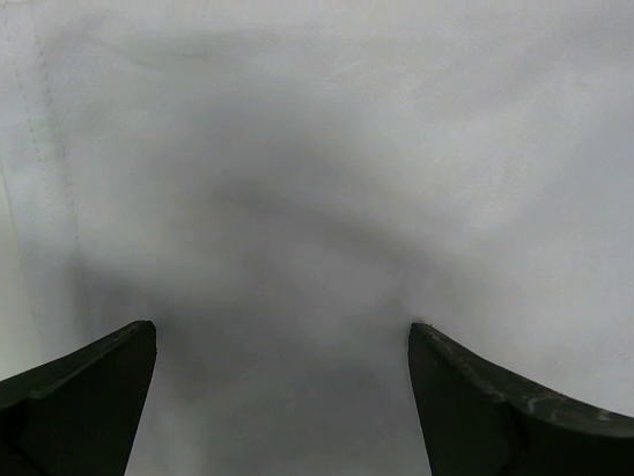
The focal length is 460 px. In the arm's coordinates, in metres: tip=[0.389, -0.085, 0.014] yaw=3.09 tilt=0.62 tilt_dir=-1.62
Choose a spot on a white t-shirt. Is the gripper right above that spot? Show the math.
White t-shirt: at (316, 197)
Spot straight below the gripper: (279, 329)
Error right in the picture ≈ 0.012 m
Error up in the picture ≈ 0.044 m
Picture right, in the arm's axes = (cos(yaw), sin(yaw)) = (cos(3.09), sin(3.09)) = (-0.999, 0.052)
Picture up, in the arm's axes = (-sin(yaw), cos(yaw)) = (-0.052, -0.999)
Move = error right * picture right + error up * picture up = 0.012 * (-0.999, 0.052) + 0.044 * (-0.052, -0.999) = (-0.014, -0.043) m
New position = tip + move = (0.389, -0.085) + (-0.014, -0.043) = (0.375, -0.128) m
Length of the move = sqrt((-0.014)^2 + (-0.043)^2) = 0.045 m
Lined up (within 0.02 m)? 0.045 >= 0.02, so no
